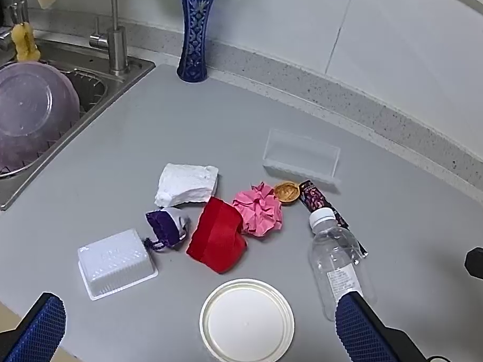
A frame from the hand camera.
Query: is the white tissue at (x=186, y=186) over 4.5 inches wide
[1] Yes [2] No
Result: 2
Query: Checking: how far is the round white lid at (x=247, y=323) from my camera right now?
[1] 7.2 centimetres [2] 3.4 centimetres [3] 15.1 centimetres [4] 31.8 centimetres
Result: 4
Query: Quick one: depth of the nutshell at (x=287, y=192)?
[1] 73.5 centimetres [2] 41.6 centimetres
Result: 2
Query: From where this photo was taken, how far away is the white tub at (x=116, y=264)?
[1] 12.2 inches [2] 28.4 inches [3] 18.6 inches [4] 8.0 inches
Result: 1
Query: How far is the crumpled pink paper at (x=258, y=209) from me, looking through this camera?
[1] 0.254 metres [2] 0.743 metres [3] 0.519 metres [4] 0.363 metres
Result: 4
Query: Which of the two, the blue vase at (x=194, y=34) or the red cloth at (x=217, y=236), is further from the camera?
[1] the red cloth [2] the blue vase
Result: 2
